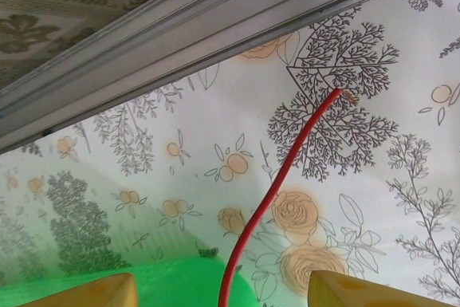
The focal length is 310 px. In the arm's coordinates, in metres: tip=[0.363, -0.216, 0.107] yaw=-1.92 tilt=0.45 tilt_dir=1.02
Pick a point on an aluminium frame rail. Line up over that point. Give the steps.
Aluminium frame rail: at (161, 49)
Going straight down, the gripper lands at: (291, 180)
Gap right in the picture ≈ -0.083 m
Gap up in the picture ≈ 0.070 m
Picture right, in the arm's axes = (cos(yaw), sin(yaw)) = (cos(-1.92), sin(-1.92)) = (-0.342, -0.940)
Picture up, in the arm's axes = (-sin(yaw), cos(yaw)) = (0.940, -0.342)
Move = gap right × picture right + gap up × picture up = -0.083 × (-0.342, -0.940) + 0.070 × (0.940, -0.342) = (0.094, 0.054) m
New position = tip + move = (0.363, -0.216) + (0.094, 0.054) = (0.457, -0.162) m
Length of the move = √(0.094² + 0.054²) = 0.108 m
Already lined up (within 0.02 m)? 0.108 ≥ 0.02, so no
